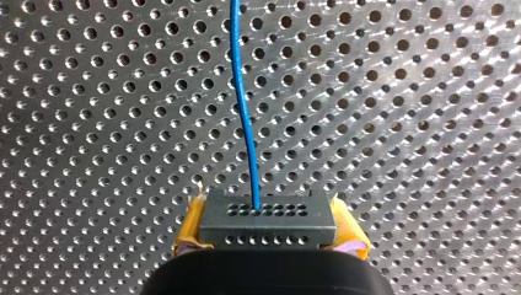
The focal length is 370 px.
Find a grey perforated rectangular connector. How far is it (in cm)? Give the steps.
Position in the image: (291, 224)
Opposite edges: (202, 218), (333, 218)
Size in the image = 333 - 202 = 131 px
Physical size ≈ 4.0 cm
Distance from the camera = focal length × physical size / size in the image = 370 × 4.0 / 131 = 11.3 cm
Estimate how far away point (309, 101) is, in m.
0.279
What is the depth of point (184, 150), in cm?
30.1
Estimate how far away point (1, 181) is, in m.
0.323
